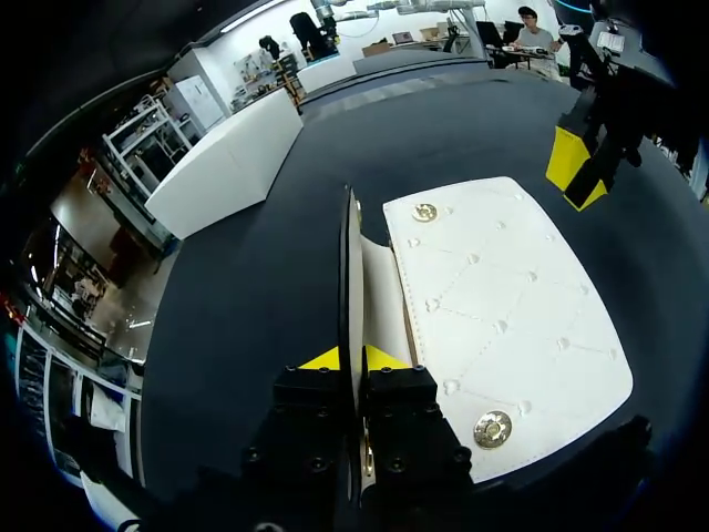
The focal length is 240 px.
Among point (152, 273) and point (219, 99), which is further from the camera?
point (219, 99)

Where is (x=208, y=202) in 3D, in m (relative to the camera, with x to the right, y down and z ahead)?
(-0.295, -0.127, 0.400)

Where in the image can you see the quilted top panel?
(499, 321)

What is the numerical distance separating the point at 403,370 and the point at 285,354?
0.537 ft

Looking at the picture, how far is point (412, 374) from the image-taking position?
8.2cm

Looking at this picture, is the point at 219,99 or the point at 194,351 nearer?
the point at 194,351

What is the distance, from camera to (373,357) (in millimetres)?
102

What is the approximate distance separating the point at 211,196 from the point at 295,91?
487.8 centimetres

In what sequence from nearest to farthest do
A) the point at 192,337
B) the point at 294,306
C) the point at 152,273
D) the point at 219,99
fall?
1. the point at 294,306
2. the point at 192,337
3. the point at 152,273
4. the point at 219,99

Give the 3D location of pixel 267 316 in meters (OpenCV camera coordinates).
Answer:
(-0.098, 0.059, 0.250)

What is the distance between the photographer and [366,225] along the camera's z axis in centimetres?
27.8

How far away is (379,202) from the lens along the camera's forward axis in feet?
0.965

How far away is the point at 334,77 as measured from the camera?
42.42 inches

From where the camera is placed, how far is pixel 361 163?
368 mm

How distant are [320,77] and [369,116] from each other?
98.8 centimetres

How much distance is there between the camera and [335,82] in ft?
3.572

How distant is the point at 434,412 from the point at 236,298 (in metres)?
0.289

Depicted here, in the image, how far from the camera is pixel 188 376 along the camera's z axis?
23.7cm
